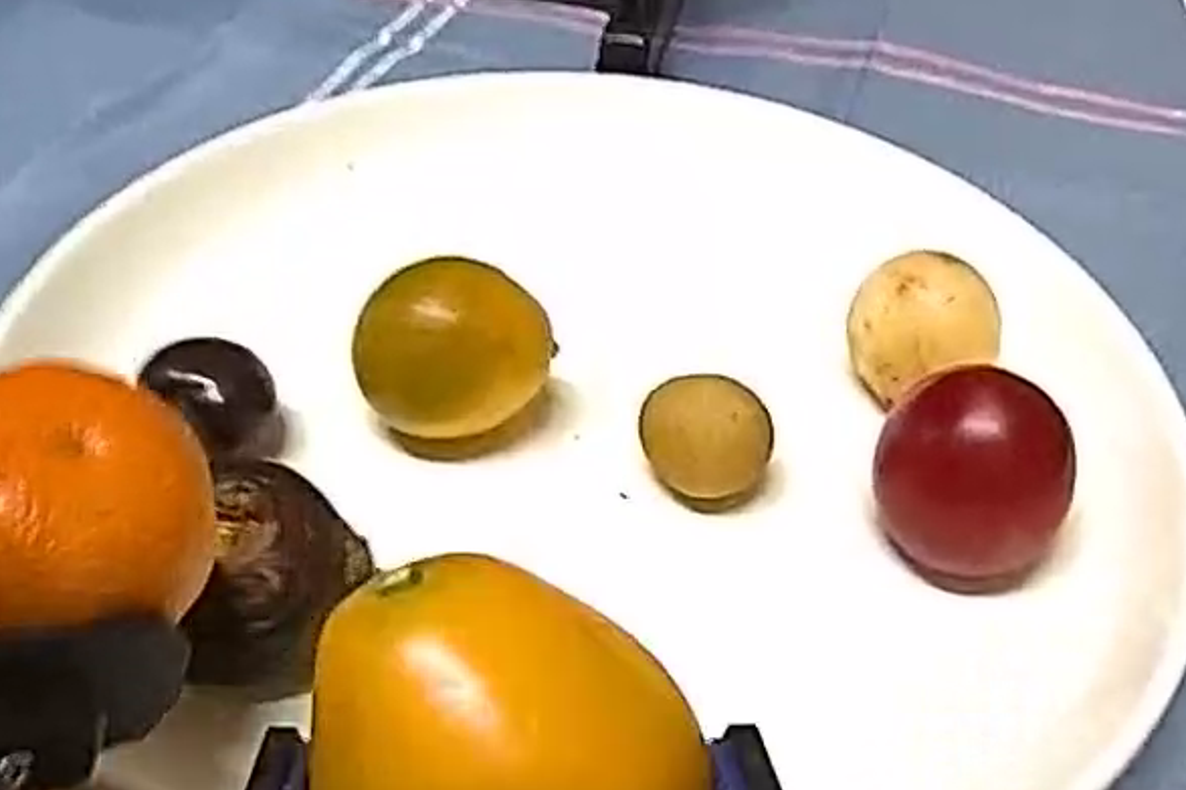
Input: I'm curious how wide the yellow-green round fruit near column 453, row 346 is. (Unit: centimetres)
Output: About 3.9 cm
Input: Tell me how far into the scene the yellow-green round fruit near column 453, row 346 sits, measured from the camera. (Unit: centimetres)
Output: About 25.0 cm
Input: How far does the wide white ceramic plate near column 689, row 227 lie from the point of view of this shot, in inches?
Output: About 12.8 in
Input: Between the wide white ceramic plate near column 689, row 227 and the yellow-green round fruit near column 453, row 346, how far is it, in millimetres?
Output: About 102 mm
